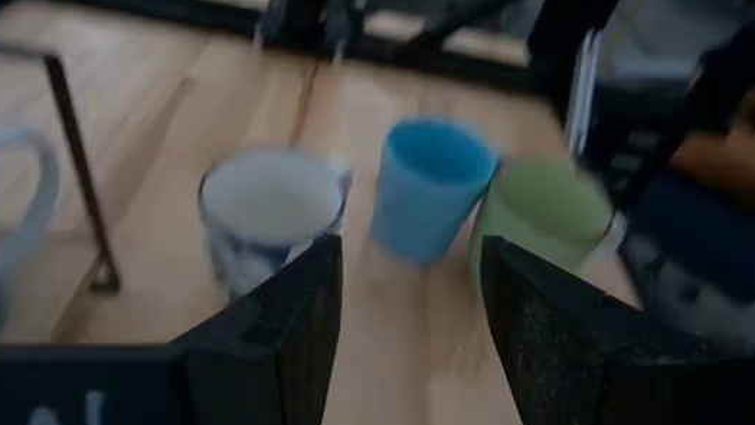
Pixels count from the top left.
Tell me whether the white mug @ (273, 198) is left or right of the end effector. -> left
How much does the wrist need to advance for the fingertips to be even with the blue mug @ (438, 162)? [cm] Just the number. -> 29.6
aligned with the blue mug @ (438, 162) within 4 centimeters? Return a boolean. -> false
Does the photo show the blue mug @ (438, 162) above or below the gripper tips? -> above
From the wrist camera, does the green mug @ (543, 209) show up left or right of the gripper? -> right
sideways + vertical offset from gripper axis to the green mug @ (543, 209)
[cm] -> right 12.3, down 9.5
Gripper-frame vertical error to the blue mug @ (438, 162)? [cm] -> down 7.0
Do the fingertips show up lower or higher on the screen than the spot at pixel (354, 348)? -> higher
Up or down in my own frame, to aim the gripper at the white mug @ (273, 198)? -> down
